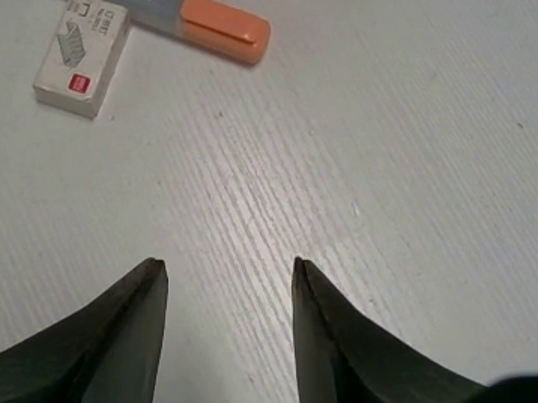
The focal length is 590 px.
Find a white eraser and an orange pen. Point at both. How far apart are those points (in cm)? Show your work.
White eraser: pixel (77, 71), depth ≈ 28.1 cm
Orange pen: pixel (208, 23), depth ≈ 29.2 cm
Difference across the image ≈ 6.7 cm
Depth difference = 29.2 - 28.1 = 1.1 cm
Distance = √(difference across the image² + depth difference²) = √(6.7² + 1.1²) = 6.8 cm
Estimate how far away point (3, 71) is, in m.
0.294
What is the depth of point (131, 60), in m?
0.302
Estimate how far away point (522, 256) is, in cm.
29.5
